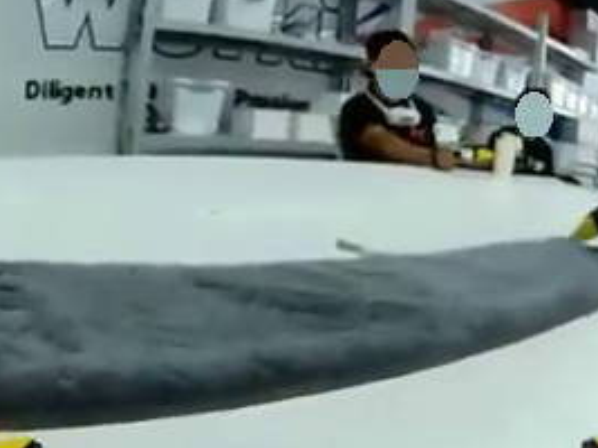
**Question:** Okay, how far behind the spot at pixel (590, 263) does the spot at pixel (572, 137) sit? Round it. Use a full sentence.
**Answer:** The camera's distance to the spot at pixel (572, 137) is greater than its distance to the spot at pixel (590, 263) by 4.1 metres.

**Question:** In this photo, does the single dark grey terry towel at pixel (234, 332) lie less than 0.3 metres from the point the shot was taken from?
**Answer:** Yes.

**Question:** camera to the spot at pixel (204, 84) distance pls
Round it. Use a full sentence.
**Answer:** From the look of it, the spot at pixel (204, 84) is 2.3 metres from the camera.

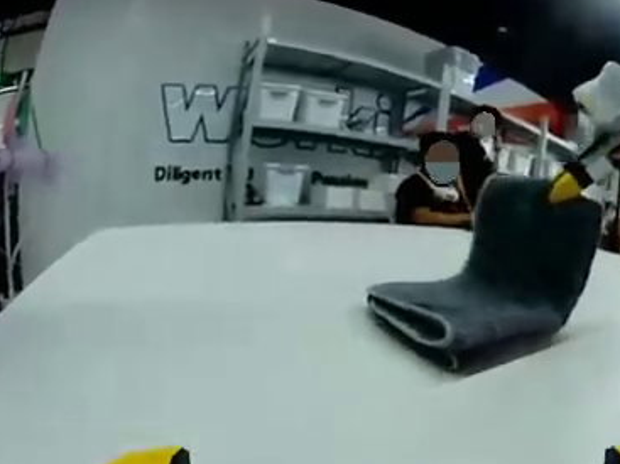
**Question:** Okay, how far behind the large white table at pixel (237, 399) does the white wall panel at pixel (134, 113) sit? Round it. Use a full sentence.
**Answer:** The camera's distance to the white wall panel at pixel (134, 113) is greater than its distance to the large white table at pixel (237, 399) by 2.2 metres.

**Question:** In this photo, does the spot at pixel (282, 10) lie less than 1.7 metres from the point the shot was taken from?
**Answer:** No.

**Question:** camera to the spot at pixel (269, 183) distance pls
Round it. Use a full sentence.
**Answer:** From the look of it, the spot at pixel (269, 183) is 2.4 metres from the camera.

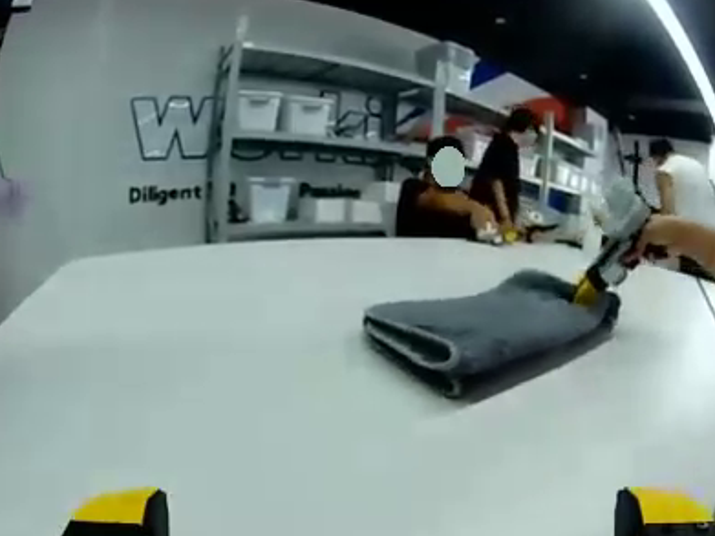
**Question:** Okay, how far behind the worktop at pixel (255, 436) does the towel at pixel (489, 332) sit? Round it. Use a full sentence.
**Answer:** The camera's distance to the towel at pixel (489, 332) is greater than its distance to the worktop at pixel (255, 436) by 0.1 metres.

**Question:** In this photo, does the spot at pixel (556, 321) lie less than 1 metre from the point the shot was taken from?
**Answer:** Yes.

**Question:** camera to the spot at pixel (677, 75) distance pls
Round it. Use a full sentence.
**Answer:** From the look of it, the spot at pixel (677, 75) is 2.9 metres from the camera.

